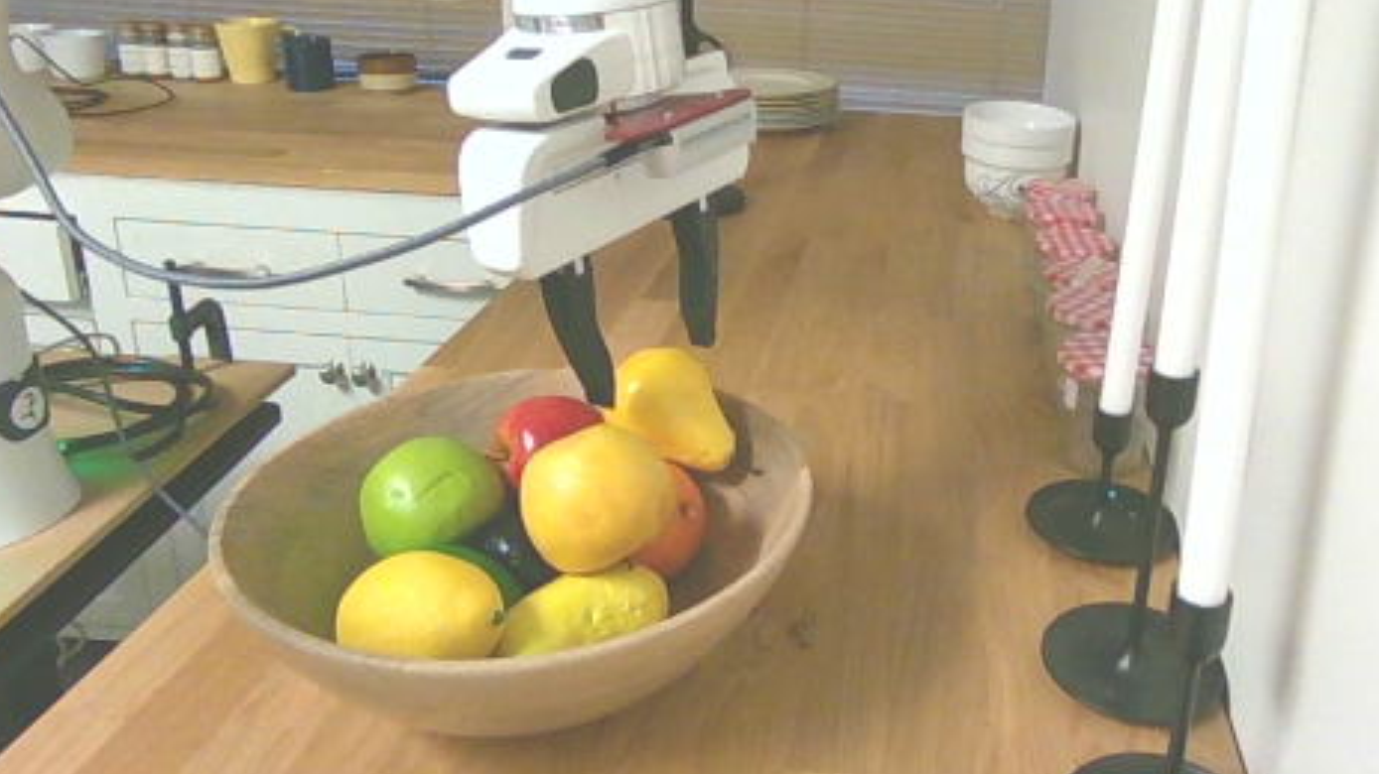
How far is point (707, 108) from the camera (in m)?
0.694
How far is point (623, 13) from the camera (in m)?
0.594
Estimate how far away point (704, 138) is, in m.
0.691
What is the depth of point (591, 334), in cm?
64.1
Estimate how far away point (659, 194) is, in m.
0.664
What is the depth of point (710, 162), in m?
0.698
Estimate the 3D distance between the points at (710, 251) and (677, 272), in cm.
2.4
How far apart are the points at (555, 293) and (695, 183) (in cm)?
10.8
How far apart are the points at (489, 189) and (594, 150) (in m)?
0.065
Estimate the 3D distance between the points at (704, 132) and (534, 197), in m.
0.134
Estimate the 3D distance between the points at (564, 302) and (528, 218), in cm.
6.7
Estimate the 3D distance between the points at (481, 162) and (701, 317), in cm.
19.1
